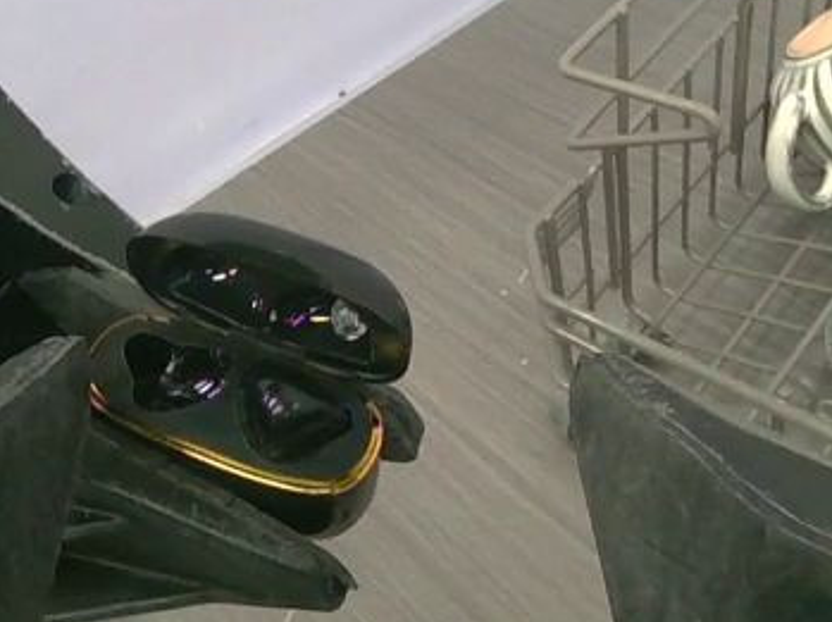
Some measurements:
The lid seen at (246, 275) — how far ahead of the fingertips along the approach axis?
about 0.7in

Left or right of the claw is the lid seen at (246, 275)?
left

